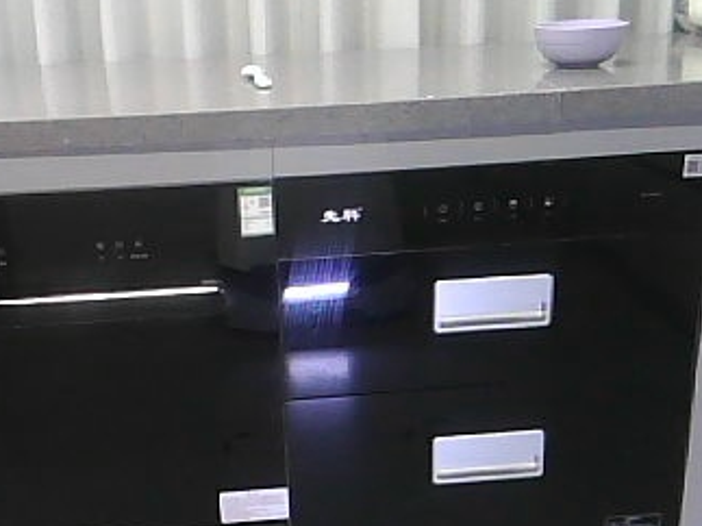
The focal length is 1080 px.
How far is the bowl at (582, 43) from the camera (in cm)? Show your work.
True span ≈ 11.2 cm
Opposite edges: (537, 43), (620, 43)
Span in the image = 620 - 537 = 83 px
Distance from the camera = focal length × true span / span in the image = 1080 × 11.2 / 83 = 145.7 cm
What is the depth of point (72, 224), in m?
1.38
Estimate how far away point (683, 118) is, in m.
1.39
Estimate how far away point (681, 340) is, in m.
1.52
